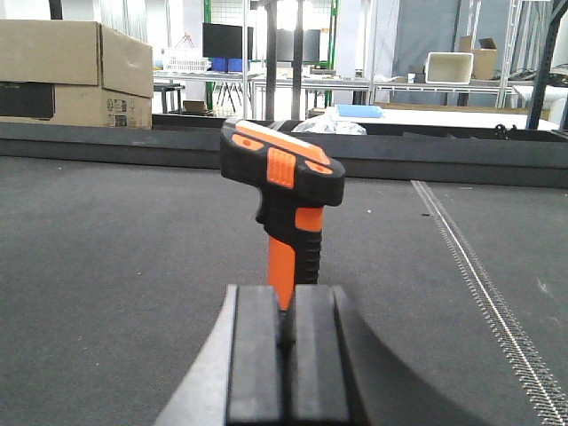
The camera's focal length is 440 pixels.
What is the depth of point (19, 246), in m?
0.57
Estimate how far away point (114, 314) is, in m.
0.42
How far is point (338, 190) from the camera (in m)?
0.34
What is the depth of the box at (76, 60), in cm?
94.4
